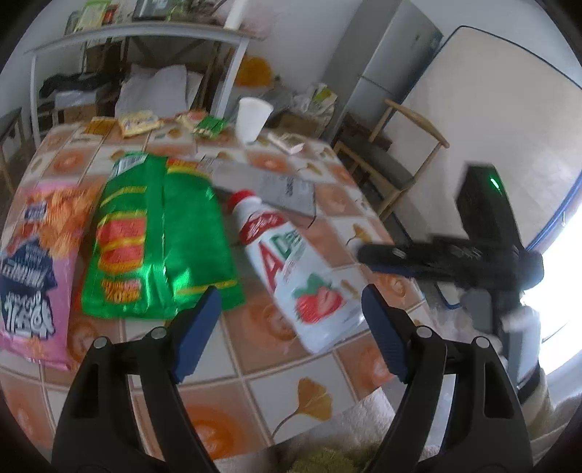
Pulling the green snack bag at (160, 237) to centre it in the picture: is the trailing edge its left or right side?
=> left
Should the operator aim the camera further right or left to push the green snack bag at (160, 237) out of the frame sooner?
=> right
